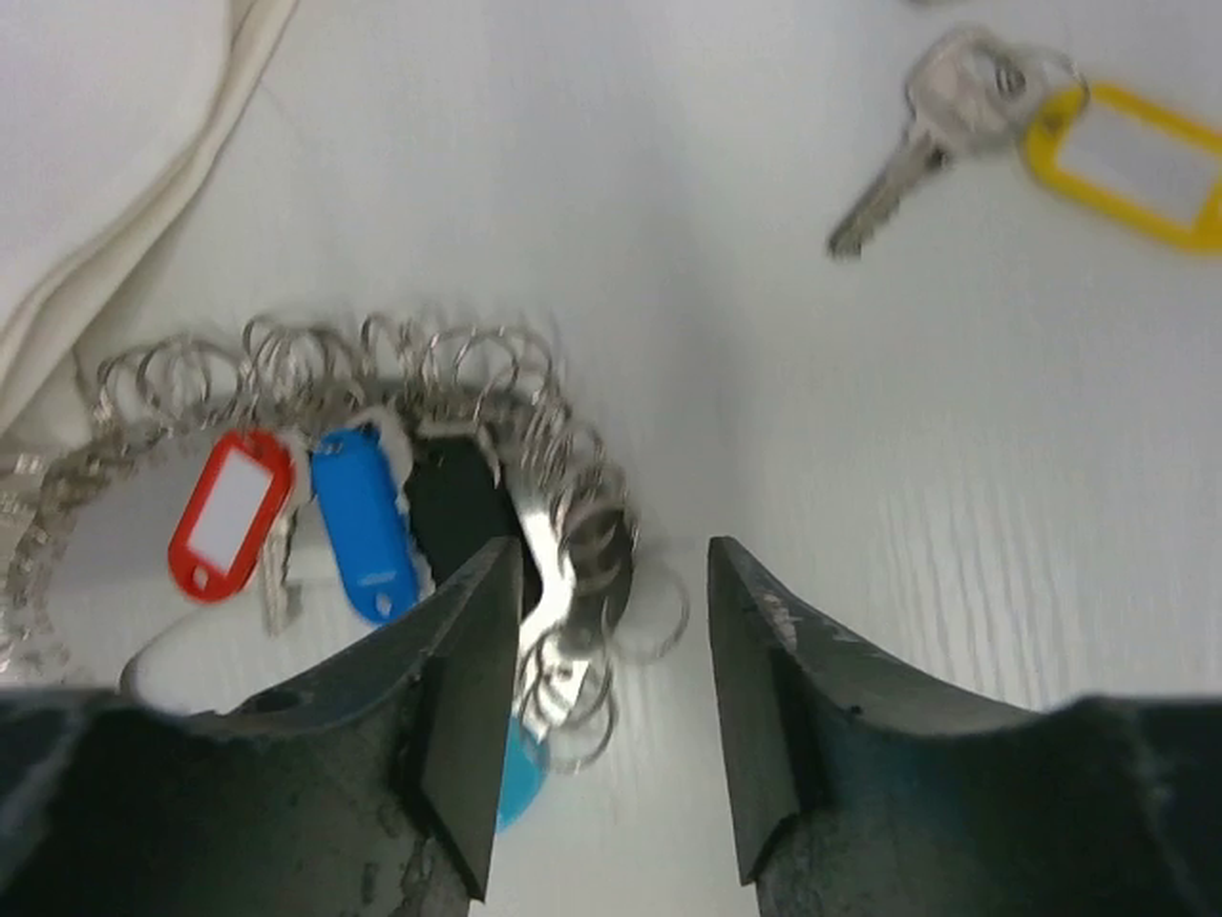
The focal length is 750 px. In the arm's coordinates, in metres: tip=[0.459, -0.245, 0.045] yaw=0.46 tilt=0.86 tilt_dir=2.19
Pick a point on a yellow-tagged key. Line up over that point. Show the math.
Yellow-tagged key: pixel (1127, 161)
Where the gripper would land: (630, 536)
Gap right in the image ≈ 0.101 m
Gap up in the image ≈ 0.078 m
Image right, in the arm's axes = (cos(yaw), sin(yaw)) = (cos(0.46), sin(0.46)) = (0.896, 0.444)
Image up, in the arm's axes = (-sin(yaw), cos(yaw)) = (-0.444, 0.896)
Move = gap right × image right + gap up × image up = 0.101 × (0.896, 0.444) + 0.078 × (-0.444, 0.896) = (0.056, 0.115) m
Target = tip + move = (0.459, -0.245) + (0.056, 0.115) = (0.515, -0.130) m
Distance to move = √(0.056² + 0.115²) = 0.128 m
Lined up to begin with (within 0.02 m)? 0.128 ≥ 0.02, so no
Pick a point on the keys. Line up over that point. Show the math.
Keys: pixel (277, 574)
Where the gripper would land: (630, 536)
Gap right in the image ≈ -0.092 m
Gap up in the image ≈ -0.012 m
Image right, in the arm's axes = (cos(yaw), sin(yaw)) = (cos(0.46), sin(0.46)) = (0.896, 0.444)
Image up, in the arm's axes = (-sin(yaw), cos(yaw)) = (-0.444, 0.896)
Move = gap right × image right + gap up × image up = -0.092 × (0.896, 0.444) + (-0.012) × (-0.444, 0.896) = (-0.077, -0.052) m
Target = tip + move = (0.459, -0.245) + (-0.077, -0.052) = (0.382, -0.297) m
Distance to move = √((-0.077)² + (-0.052)²) = 0.093 m
Lined up to begin with (within 0.02 m)? 0.093 ≥ 0.02, so no
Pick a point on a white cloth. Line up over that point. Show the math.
White cloth: pixel (115, 134)
Where the gripper would land: (630, 536)
Gap right in the image ≈ -0.124 m
Gap up in the image ≈ 0.097 m
Image right, in the arm's axes = (cos(yaw), sin(yaw)) = (cos(0.46), sin(0.46)) = (0.896, 0.444)
Image up, in the arm's axes = (-sin(yaw), cos(yaw)) = (-0.444, 0.896)
Move = gap right × image right + gap up × image up = -0.124 × (0.896, 0.444) + 0.097 × (-0.444, 0.896) = (-0.154, 0.032) m
Target = tip + move = (0.459, -0.245) + (-0.154, 0.032) = (0.305, -0.213) m
Distance to move = √((-0.154)² + 0.032²) = 0.157 m
Lined up to begin with (within 0.02 m)? 0.157 ≥ 0.02, so no
